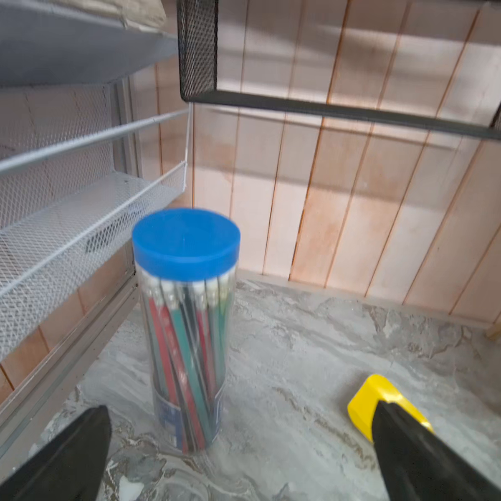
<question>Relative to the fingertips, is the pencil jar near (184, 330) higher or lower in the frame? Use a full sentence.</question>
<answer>The pencil jar near (184, 330) is higher in the frame.</answer>
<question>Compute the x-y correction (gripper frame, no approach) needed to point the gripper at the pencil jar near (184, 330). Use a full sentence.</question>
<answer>The gripper should go 0.036 m to the left and 0.032 m down.</answer>
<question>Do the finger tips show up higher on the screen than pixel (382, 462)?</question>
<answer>Yes.</answer>
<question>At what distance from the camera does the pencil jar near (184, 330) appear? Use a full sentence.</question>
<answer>The pencil jar near (184, 330) is at a depth of 0.179 m.</answer>
